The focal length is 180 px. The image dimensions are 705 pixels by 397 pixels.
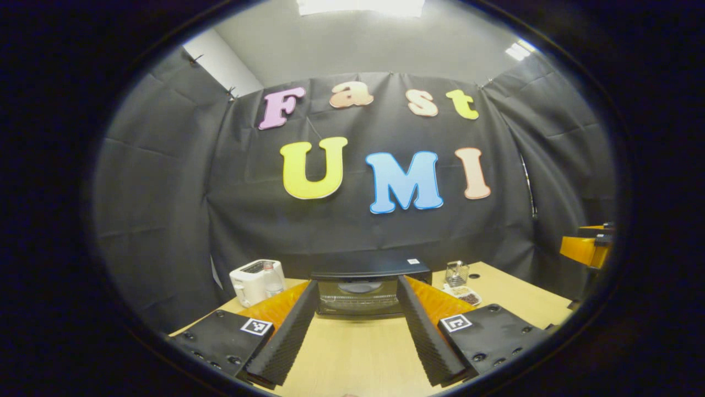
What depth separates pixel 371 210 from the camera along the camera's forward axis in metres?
0.831

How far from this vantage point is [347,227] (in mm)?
831

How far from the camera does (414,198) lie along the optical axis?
835mm

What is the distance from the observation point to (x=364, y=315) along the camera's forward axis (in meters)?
0.448

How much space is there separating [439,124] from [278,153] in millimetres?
953

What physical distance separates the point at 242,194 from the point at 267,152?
0.299 meters

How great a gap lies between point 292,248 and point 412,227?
61.1 cm

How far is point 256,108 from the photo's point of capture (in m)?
0.907

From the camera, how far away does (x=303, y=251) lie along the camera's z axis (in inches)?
32.64

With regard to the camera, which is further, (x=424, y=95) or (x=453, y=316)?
(x=424, y=95)

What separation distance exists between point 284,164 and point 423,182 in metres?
0.726

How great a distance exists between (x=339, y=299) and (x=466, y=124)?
1.279 meters

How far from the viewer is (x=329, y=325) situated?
0.419 m

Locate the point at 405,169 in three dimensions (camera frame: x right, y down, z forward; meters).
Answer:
(0.266, -0.189, 0.852)

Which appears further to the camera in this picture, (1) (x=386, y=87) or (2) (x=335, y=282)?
(1) (x=386, y=87)

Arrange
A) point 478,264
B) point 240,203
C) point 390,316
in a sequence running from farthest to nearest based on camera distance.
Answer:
point 240,203 > point 478,264 > point 390,316

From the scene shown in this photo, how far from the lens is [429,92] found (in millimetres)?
905

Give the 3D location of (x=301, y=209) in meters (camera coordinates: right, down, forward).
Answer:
(-0.255, 0.041, 0.844)

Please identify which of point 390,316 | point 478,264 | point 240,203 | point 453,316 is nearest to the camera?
point 453,316

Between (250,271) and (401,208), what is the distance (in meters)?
0.723

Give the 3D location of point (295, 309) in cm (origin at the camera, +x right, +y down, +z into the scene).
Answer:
(-3.8, 8.0, 9.2)

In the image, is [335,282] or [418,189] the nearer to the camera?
[335,282]

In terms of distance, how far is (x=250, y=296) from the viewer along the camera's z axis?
47.8 centimetres
